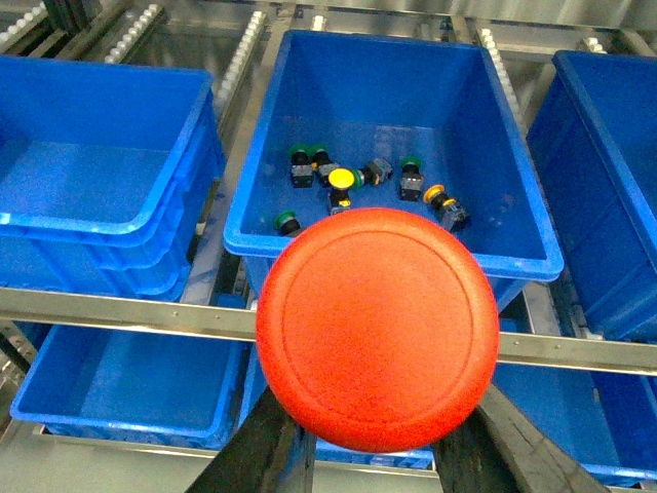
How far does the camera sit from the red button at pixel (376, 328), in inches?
2.5 inches
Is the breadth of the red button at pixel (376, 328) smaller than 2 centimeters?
No
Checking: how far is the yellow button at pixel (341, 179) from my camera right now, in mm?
643 millimeters
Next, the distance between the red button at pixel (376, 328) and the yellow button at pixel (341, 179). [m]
0.592 meters
